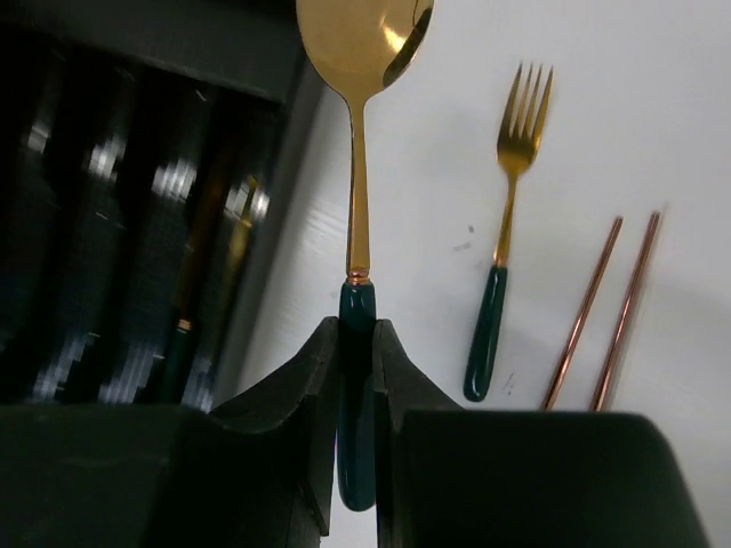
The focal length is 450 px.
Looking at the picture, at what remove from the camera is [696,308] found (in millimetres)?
259

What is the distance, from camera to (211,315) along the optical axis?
26.5cm

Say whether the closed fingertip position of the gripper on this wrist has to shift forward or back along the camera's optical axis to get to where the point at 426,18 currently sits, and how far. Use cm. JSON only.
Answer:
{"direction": "back", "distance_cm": 2.1}

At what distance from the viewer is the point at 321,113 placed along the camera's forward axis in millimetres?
264

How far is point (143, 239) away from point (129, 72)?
91 millimetres

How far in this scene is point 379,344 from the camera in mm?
114

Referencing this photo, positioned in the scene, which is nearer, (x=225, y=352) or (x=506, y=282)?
(x=225, y=352)

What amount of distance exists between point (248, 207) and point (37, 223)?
128mm

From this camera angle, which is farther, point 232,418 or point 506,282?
point 506,282

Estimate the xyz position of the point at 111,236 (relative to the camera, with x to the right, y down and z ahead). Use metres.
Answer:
(-0.156, -0.020, 0.262)

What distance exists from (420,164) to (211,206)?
123 mm

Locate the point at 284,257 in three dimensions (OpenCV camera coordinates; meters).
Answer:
(-0.054, -0.008, 0.270)

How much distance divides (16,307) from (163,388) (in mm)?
105

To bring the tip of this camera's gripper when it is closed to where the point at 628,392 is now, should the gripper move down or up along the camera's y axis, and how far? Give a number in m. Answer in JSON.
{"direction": "down", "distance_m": 0.053}

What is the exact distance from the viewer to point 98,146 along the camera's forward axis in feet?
0.861

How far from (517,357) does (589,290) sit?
5.8cm

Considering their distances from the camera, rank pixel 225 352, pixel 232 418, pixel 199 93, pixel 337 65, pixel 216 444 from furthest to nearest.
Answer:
pixel 199 93 > pixel 225 352 > pixel 337 65 > pixel 232 418 > pixel 216 444

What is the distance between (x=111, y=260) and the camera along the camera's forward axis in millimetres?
263

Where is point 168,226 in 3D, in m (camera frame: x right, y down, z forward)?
(-0.120, -0.026, 0.259)

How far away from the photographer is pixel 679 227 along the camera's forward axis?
257 mm

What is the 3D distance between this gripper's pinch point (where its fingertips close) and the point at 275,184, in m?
0.109

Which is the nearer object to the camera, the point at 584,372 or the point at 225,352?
the point at 225,352

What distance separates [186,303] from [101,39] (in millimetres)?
144

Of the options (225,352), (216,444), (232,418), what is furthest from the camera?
(225,352)

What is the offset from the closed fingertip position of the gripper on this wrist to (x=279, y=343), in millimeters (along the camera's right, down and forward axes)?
(-53, 25, 124)

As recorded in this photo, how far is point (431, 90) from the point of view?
260 mm

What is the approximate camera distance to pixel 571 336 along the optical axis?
0.263 meters
